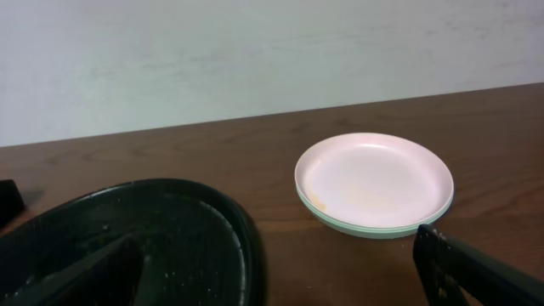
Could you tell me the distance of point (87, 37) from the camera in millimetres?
545

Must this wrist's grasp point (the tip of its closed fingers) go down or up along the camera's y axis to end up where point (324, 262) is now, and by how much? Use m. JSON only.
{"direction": "down", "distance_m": 0.076}

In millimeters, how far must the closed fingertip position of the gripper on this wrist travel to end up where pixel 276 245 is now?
221

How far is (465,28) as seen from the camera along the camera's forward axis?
509 mm

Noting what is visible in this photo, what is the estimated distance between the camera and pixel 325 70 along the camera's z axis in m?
0.559

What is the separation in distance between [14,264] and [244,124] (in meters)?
0.410

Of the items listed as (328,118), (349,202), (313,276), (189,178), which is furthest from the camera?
(328,118)

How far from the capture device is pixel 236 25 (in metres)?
0.522

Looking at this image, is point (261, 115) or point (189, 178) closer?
point (189, 178)

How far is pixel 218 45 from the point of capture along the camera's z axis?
54.2 centimetres

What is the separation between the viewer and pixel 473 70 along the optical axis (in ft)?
1.800

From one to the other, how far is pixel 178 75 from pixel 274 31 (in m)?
0.216

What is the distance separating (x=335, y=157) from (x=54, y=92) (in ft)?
2.053

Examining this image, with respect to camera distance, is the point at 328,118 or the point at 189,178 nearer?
the point at 189,178

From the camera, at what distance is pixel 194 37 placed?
1.758ft

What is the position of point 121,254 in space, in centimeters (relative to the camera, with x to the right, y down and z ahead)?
(-4.6, 3.2, 8.5)

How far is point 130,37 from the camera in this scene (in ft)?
1.775

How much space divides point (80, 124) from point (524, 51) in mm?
956

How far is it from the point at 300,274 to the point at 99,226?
27.7 centimetres

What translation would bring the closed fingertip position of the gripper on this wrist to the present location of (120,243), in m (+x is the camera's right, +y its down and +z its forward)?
(-0.046, -0.006, -0.010)

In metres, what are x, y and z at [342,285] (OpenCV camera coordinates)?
(0.068, 0.123, 0.254)

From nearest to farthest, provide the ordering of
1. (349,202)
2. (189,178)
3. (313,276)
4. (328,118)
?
(313,276) → (349,202) → (189,178) → (328,118)

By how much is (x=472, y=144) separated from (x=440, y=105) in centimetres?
15.0

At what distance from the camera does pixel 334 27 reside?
0.517 m

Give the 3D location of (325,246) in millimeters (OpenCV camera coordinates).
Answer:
(60, 101, 294)

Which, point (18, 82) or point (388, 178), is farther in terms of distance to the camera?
point (18, 82)

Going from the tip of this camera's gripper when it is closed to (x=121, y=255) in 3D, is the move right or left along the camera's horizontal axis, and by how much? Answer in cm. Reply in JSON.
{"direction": "left", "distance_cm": 4.5}
